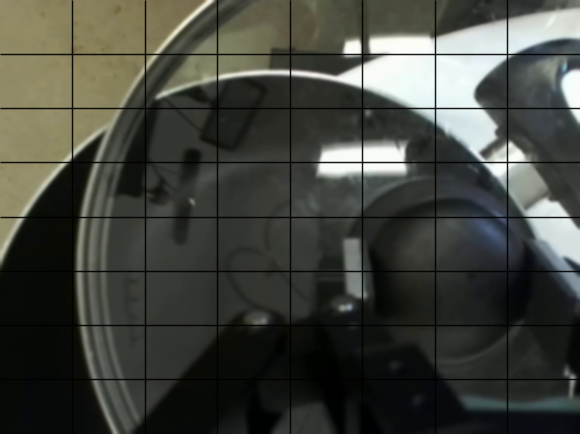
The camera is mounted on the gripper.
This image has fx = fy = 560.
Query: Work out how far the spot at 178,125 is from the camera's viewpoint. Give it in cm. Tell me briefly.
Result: Approximately 21.2 cm.
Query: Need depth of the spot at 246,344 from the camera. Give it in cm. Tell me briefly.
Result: 11.1 cm.
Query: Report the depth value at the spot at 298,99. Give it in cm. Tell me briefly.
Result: 20.9 cm from the camera.
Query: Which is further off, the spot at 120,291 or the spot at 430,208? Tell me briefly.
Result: The spot at 120,291 is further away.
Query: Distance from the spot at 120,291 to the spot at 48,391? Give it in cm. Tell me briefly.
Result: 8.7 cm
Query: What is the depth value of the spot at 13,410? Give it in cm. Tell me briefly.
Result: The depth is 25.5 cm.
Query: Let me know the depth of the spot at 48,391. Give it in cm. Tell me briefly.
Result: Looks like 26.6 cm.
